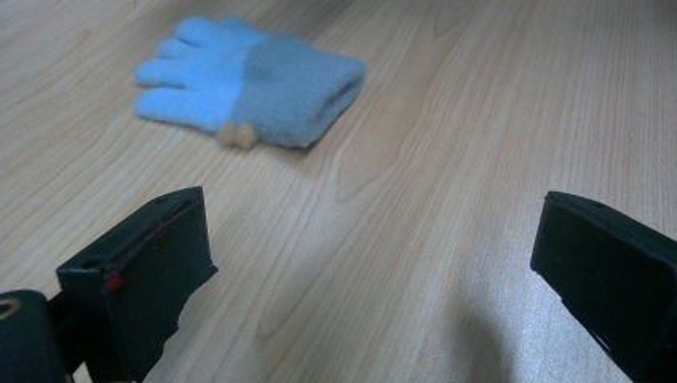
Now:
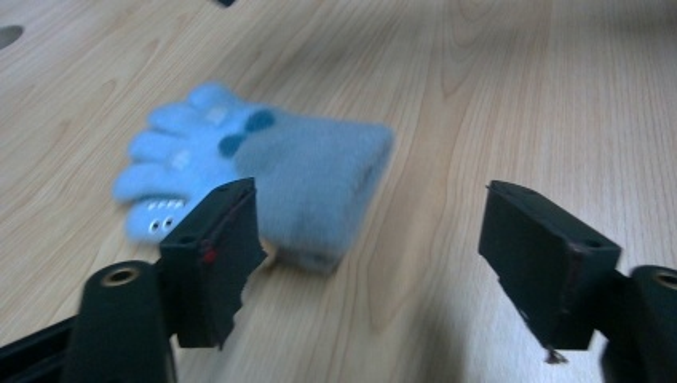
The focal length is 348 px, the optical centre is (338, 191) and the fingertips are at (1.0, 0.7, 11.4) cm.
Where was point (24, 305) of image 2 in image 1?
[38, 162]
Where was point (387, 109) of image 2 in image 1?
[380, 41]
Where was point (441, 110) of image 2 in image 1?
[429, 46]
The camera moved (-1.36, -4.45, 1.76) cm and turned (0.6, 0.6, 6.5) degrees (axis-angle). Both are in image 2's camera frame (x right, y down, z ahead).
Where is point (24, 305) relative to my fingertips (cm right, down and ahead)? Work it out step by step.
In image 1: (38, 162)
Lens distortion: small
Corrected for the turn = (38, 162) rotated by (-0.6, -0.6, -6.5) degrees = (31, 200)
Parallax in y = 200 - 305 = -105 px
Pixels from centre = 200 - 191 = 9 px
Depth = (focal length * move down - pixels from centre * move ahead) / parallax = (348 * (-4.45) - 9 * 1.76) / (-105) = (-1548.6 - 15.84) / (-105) = -1564.44 / (-105) = 14.9 cm
Right of the camera: about -13.6 cm
Down from the camera: about 5.0 cm
From the fingertips = (right, down, depth) - fingertips = (-13.6, 5.0, 14.9) - (1.0, 0.7, 11.4) = (-14.6, 4.3, 3.5) cm
Between the fingers? no
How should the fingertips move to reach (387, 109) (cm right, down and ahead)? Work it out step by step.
In image 1: (380, 41)
Lens distortion: small
Corrected for the turn = (380, 41) rotated by (-0.6, -0.6, -6.5) degrees = (359, 42)
Parallax in y = 42 - 109 = -67 px
Pixels from centre = 42 - 191 = -149 px
Depth = (focal length * move down - pixels from centre * move ahead) / parallax = (348 * (-4.45) - (-149) * 1.76) / (-67) = (-1548.6 - (-262.24)) / (-67) = -1286.36 / (-67) = 19.2 cm
Right of the camera = (x - centre x) * depth / focal length = (387 - 338) * 19.2 / 348 = 2.7 cm
Down from the camera = (y - centre y) * depth / focal length = (109 - 191) * 19.2 / 348 = -4.5 cm
From the fingertips = (right, down, depth) - fingertips = (2.7, -4.5, 19.2) - (1.0, 0.7, 11.4) = (1.7, -5.2, 7.8) cm
Between the fingers? no
